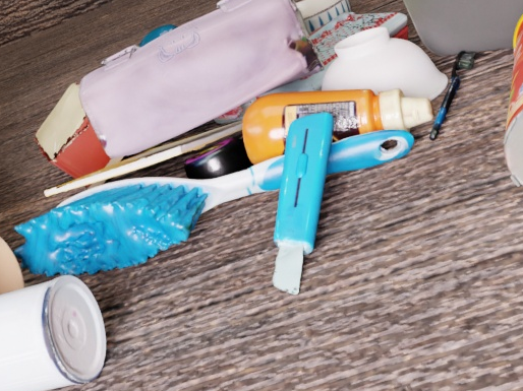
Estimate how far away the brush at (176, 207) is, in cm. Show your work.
Edges: (17, 255), (413, 144)
Real span across the line of sight ≈ 32.1 cm
Apparent span = √((413 - 17)² + (255 - 144)²) = 411 px
Focal length ≈ 930 px
Depth = focal length · real span / apparent span = 930 · 32.1 / 411 = 72.6 cm
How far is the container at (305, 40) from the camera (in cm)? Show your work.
Edges: (298, 4), (217, 123)
Real span across the line of sight ≈ 15.4 cm
Apparent span = √((298 - 217)² + (123 - 4)²) = 144 px
Depth = focal length · real span / apparent span = 930 · 15.4 / 144 = 99.5 cm
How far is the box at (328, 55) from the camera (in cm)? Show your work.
Edges: (271, 91), (403, 13)
Real span across the line of sight ≈ 15.7 cm
Apparent span = √((403 - 271)² + (91 - 13)²) = 153 px
Depth = focal length · real span / apparent span = 930 · 15.7 / 153 = 95.4 cm
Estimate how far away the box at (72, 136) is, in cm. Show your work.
Edges: (68, 87), (103, 168)
Real span across the line of sight ≈ 9.7 cm
Apparent span = √((103 - 68)² + (168 - 87)²) = 88 px
Depth = focal length · real span / apparent span = 930 · 9.7 / 88 = 102.5 cm
